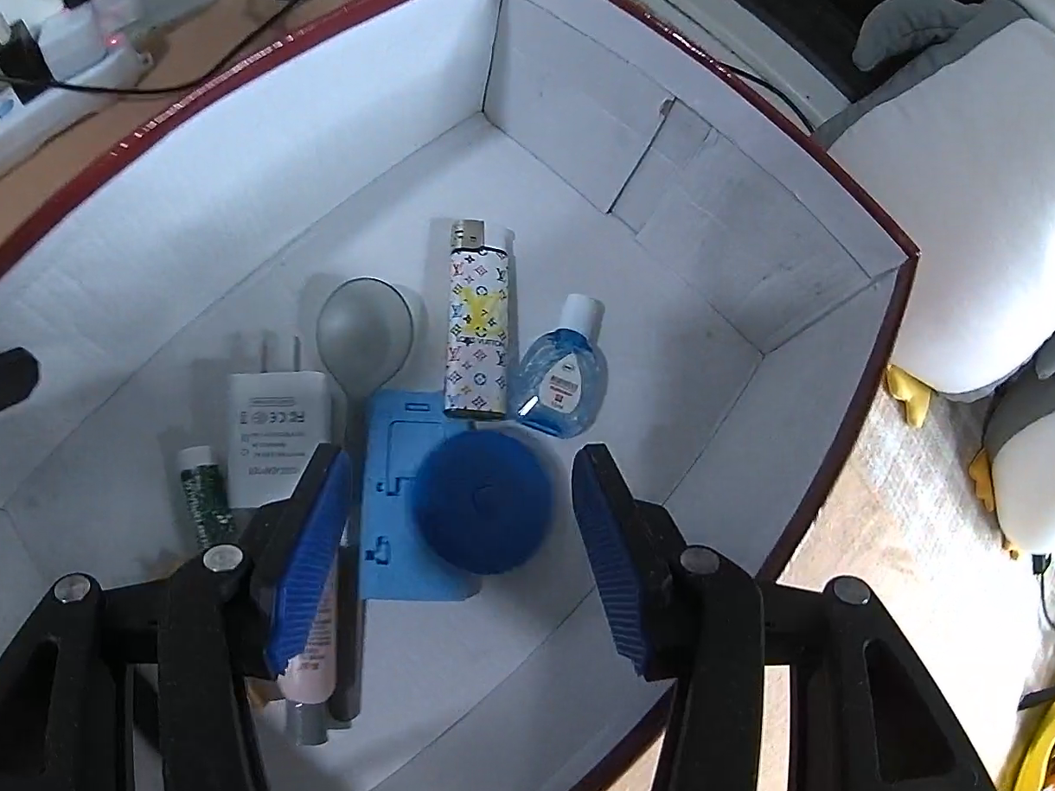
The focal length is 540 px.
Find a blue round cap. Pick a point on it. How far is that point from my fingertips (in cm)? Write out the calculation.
Where the fingertips would meet: at (464, 464), depth ≈ 12.9 cm
Blue round cap: at (479, 496), depth ≈ 17.5 cm
Forward = object depth - fingertip depth = 17.5 - 12.9 = 4.6 cm
Right of the fingertips ≈ 0.6 cm
Down from the fingertips ≈ 2.4 cm
Distance = √(forward² + right² + down²) = √(4.6² + 0.6² + 2.4²) = 5.2 cm
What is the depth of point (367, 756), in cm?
14.5
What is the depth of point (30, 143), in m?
0.227
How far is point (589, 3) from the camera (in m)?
0.169
